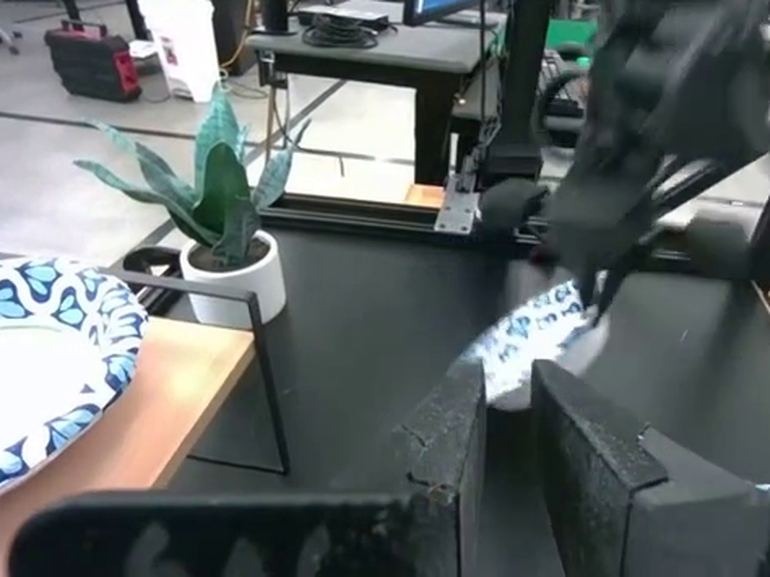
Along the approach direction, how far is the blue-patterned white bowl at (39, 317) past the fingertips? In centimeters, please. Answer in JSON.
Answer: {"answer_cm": 19.0}
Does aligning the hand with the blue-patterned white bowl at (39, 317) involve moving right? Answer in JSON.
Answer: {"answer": false}
